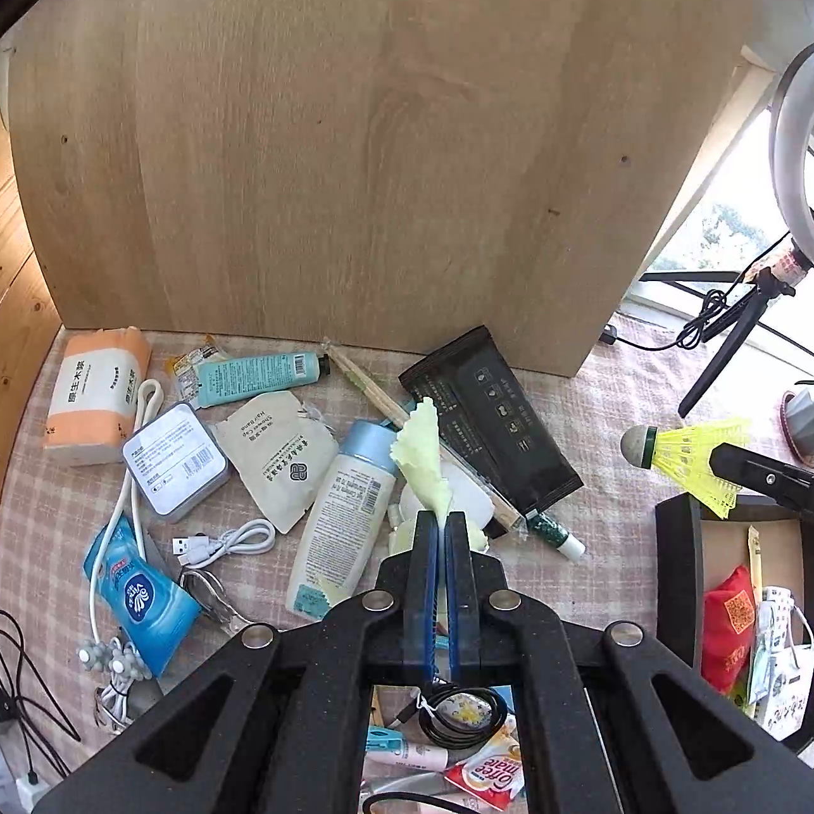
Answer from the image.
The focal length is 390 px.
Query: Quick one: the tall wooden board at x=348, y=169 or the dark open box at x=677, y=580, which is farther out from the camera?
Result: The dark open box.
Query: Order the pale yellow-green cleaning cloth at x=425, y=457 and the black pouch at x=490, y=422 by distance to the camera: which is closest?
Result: The pale yellow-green cleaning cloth.
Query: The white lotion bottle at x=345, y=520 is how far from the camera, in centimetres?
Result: 23.4 cm.
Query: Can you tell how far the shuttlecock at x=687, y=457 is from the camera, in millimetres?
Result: 195 mm.
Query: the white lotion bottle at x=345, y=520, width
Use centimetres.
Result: 4.6 cm.
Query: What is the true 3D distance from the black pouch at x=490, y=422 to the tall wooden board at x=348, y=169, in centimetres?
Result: 19.8 cm.
